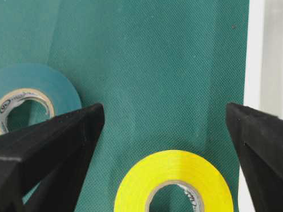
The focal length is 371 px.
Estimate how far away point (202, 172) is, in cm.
23.2
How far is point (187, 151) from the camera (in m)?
0.23
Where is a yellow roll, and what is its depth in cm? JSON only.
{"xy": [173, 166], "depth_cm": 23.1}
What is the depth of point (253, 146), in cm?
12.3
